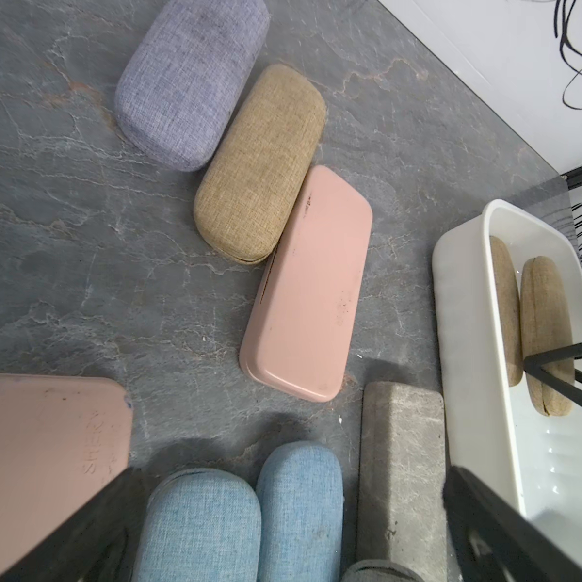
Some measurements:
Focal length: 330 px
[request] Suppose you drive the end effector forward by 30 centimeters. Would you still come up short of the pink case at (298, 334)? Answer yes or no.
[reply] No
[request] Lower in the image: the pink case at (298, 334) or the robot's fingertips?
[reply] The robot's fingertips
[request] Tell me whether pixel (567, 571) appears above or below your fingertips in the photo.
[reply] Below
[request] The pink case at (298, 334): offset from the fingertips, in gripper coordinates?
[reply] 0.1 centimeters right, then 3.0 centimeters down, then 11.6 centimeters forward
